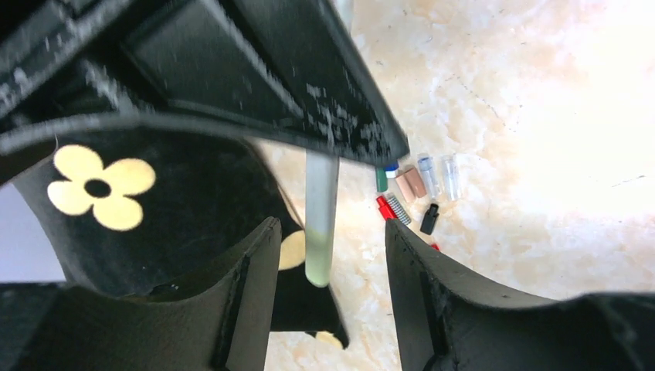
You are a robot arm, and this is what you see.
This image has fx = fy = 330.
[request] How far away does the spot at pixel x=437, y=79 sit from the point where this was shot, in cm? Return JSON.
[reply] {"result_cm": 30.4}
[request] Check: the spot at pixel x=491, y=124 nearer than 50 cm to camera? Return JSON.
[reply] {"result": true}
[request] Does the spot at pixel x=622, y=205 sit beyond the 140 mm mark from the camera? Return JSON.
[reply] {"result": true}
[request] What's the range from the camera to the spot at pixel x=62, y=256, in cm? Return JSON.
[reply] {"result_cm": 40.4}
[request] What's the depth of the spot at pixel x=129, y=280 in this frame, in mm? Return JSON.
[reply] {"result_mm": 379}
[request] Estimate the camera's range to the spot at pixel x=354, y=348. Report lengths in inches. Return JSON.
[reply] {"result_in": 20.0}
